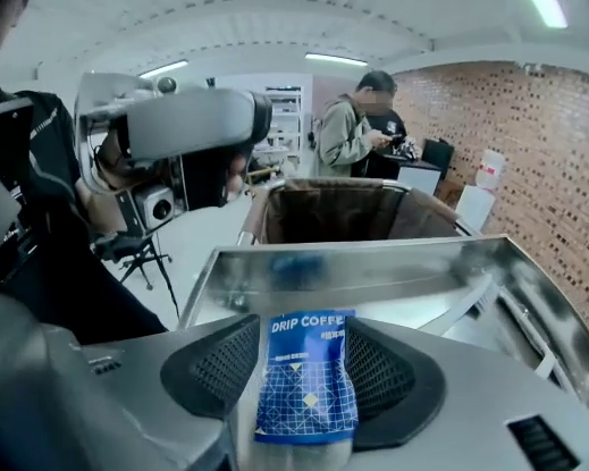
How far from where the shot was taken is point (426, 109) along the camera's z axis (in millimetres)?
2371

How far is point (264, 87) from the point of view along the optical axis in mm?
4325

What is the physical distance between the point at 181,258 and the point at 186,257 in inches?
3.48

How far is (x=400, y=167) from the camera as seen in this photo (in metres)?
0.995

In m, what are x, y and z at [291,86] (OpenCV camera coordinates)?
(-0.139, -4.726, 4.382)

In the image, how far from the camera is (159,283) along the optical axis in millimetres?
1808

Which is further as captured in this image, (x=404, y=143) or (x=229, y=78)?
(x=229, y=78)

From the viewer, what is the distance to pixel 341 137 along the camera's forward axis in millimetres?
922

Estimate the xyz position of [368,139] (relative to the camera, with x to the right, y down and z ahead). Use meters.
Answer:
(0.479, -0.630, 0.966)

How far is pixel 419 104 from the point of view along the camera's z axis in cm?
247.9

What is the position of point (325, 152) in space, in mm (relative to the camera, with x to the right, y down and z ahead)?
(194, -529, 1011)

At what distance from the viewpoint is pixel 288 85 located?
434.5cm

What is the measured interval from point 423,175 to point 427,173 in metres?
0.034

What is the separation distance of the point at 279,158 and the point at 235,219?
2.365 metres

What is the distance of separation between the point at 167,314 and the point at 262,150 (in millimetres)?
4092

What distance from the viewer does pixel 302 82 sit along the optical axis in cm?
429.6

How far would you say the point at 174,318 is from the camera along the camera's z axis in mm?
1500

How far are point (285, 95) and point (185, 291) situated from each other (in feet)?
16.191

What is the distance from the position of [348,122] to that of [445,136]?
2900 millimetres
